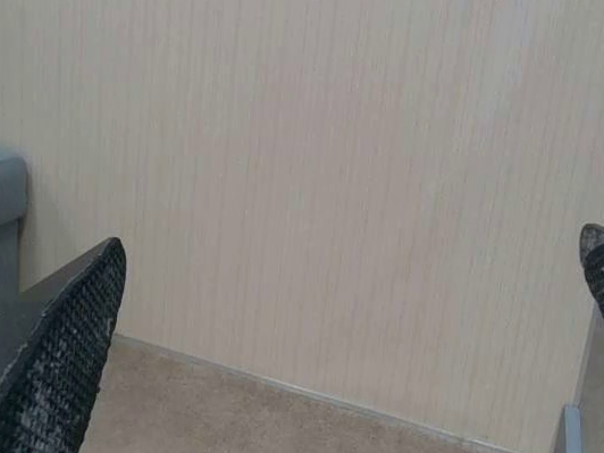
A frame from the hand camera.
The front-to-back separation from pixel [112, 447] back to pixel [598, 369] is 57.4 cm.
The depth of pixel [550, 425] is 110.5 cm.
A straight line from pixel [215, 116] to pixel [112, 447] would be 51.7 cm long.
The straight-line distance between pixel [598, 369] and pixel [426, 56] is 94.8 cm.
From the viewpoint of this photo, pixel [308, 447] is 104.7 cm away.
